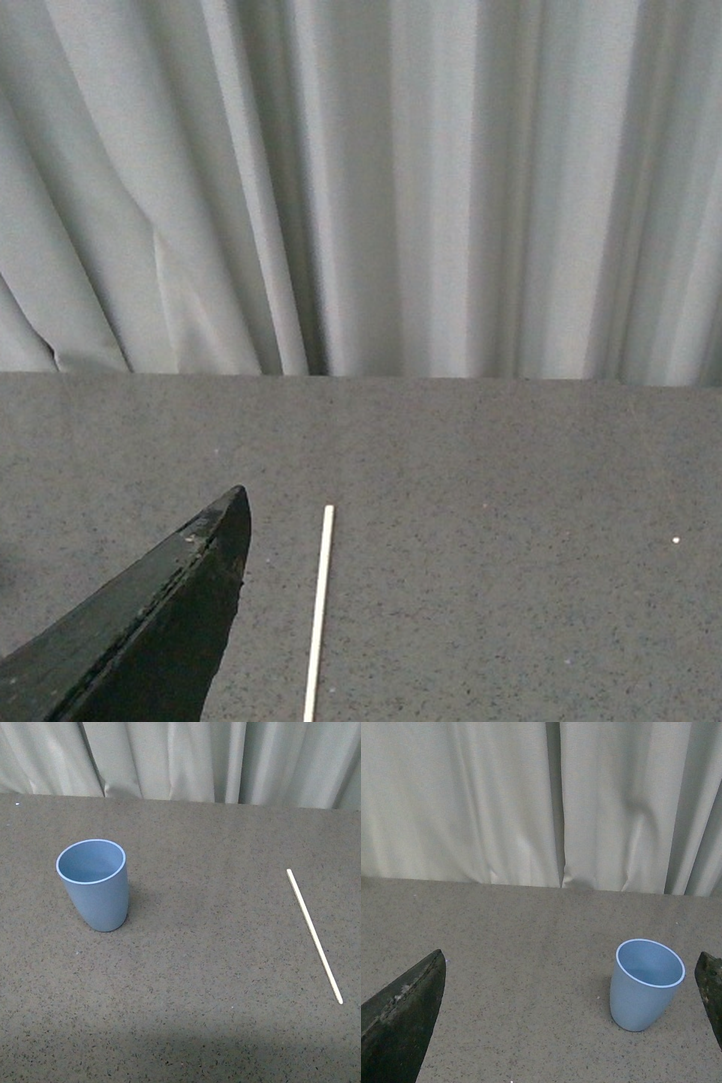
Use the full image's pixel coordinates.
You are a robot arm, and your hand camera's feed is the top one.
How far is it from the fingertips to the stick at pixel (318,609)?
35.9 cm
